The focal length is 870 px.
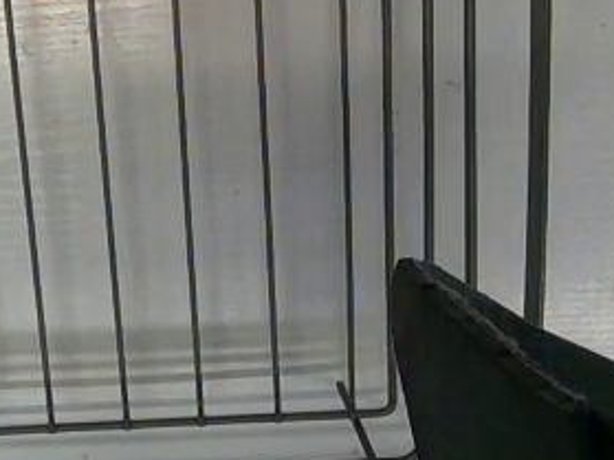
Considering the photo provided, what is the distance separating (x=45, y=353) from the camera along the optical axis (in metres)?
0.351

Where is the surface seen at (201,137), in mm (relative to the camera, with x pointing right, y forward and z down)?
(-42, 338, -37)

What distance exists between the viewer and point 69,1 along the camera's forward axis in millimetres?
318

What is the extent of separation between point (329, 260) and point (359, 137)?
52 millimetres

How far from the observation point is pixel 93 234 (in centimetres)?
34.3

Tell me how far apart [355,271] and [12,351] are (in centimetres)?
14.6

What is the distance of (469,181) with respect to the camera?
356 mm

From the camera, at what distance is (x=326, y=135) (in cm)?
34.5

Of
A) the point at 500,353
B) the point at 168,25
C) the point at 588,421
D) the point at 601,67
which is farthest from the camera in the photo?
the point at 601,67

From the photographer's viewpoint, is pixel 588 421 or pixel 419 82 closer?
pixel 588 421

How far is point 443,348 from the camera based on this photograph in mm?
124

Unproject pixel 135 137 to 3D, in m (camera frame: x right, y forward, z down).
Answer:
(-0.068, 0.335, -0.036)

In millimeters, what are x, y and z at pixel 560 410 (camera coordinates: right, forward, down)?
(23, 87, 17)

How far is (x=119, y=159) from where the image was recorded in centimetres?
33.6

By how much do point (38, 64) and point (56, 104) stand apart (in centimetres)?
1.7

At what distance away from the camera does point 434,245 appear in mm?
362

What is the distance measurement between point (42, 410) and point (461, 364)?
283mm

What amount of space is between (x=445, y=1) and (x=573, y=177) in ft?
0.290

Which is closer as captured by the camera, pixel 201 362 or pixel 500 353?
pixel 500 353

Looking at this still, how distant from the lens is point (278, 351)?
1.194ft

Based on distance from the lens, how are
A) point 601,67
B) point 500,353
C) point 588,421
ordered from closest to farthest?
point 588,421
point 500,353
point 601,67

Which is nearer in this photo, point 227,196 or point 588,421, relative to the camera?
point 588,421
